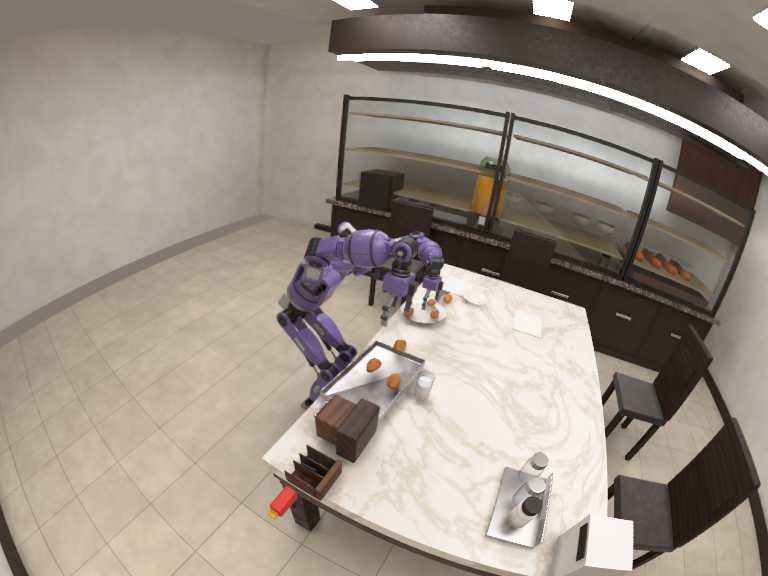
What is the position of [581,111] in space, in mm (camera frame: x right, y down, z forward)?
(2430, -2172, 2965)

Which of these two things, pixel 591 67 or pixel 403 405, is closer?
pixel 403 405

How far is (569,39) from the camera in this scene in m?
1.720

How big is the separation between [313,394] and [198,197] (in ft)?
13.718

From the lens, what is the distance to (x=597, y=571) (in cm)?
49.1

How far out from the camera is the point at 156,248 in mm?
3988

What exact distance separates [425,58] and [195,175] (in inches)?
151.53

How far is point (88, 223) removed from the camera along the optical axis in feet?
9.233

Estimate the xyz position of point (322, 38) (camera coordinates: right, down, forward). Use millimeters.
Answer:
(-981, -3979, 3919)

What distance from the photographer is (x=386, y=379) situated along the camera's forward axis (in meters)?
1.391

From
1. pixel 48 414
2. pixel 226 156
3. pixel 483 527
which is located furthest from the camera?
pixel 226 156

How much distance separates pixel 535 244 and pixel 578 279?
63.0cm

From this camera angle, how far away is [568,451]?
3.543ft

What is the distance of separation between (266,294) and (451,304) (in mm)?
2164

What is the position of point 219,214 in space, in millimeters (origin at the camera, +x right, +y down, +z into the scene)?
(-2888, -1291, 4976)

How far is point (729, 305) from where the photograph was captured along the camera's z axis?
2370mm

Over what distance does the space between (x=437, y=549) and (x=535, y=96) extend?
4.358 meters

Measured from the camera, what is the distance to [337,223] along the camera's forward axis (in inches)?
151.05

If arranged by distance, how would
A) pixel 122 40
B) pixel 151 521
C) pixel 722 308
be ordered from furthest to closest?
pixel 722 308
pixel 122 40
pixel 151 521

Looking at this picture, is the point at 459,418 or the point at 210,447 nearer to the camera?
the point at 459,418

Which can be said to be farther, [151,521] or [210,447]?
[210,447]

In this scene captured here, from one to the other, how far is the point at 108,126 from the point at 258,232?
9.841 ft

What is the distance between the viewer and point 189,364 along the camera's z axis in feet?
7.410
